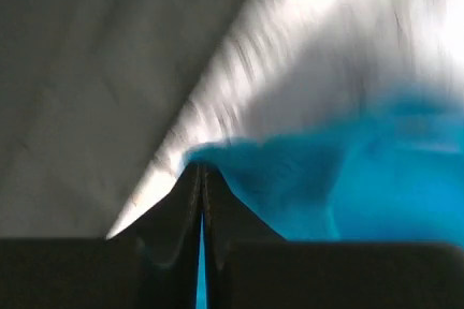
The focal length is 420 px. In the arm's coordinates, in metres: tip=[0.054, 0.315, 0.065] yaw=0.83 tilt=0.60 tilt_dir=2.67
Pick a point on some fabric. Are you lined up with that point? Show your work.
Fabric: pixel (411, 172)
Where the gripper would land if lowered vertically: (223, 121)
Gap right in the picture ≈ 0.083 m
Gap up in the picture ≈ -0.015 m
Picture right, in the arm's axes = (cos(yaw), sin(yaw)) = (cos(0.83), sin(0.83)) = (0.675, 0.738)
Picture up, in the arm's axes = (-sin(yaw), cos(yaw)) = (-0.738, 0.675)
Move = gap right × picture right + gap up × picture up = 0.083 × (0.675, 0.738) + (-0.015) × (-0.738, 0.675) = (0.067, 0.051) m
Target = tip + move = (0.054, 0.315) + (0.067, 0.051) = (0.121, 0.366) m
Distance to move = √(0.067² + 0.051²) = 0.084 m
Lined up (within 0.02 m)? 0.084 ≥ 0.02, so no
